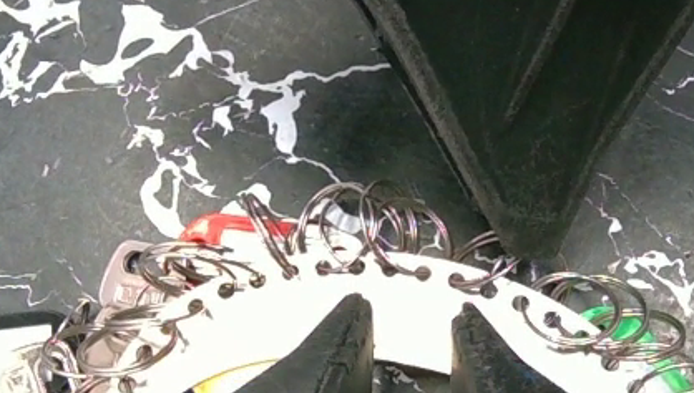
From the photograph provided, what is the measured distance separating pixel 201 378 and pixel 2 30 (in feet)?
0.406

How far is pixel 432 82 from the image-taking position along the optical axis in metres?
0.128

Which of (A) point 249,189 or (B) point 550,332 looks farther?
(A) point 249,189

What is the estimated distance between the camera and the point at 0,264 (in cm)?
19.9

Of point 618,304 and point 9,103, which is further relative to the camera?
point 9,103

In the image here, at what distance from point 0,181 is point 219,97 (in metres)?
0.064

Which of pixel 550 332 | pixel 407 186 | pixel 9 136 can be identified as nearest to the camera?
pixel 550 332

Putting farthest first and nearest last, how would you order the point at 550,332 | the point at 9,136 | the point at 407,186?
1. the point at 9,136
2. the point at 407,186
3. the point at 550,332

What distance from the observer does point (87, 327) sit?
0.615ft

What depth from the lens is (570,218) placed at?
5.93 inches

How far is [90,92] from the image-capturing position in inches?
8.37

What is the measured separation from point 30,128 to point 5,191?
0.019 metres

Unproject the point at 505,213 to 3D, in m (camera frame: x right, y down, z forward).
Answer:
(0.033, 0.003, 0.147)

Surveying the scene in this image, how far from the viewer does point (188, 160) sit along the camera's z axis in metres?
0.202

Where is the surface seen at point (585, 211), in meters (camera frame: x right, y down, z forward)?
(0.062, 0.004, 0.182)

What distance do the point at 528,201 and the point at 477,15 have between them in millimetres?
41

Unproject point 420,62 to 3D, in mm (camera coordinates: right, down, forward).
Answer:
(13, -23, 126)

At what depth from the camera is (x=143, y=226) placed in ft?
0.646

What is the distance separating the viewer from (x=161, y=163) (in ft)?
0.664

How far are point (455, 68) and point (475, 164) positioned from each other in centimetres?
2.0

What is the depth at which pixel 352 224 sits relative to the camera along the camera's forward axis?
0.189 metres

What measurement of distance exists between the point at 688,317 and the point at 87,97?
0.173 metres

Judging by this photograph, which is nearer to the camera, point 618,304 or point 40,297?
point 618,304
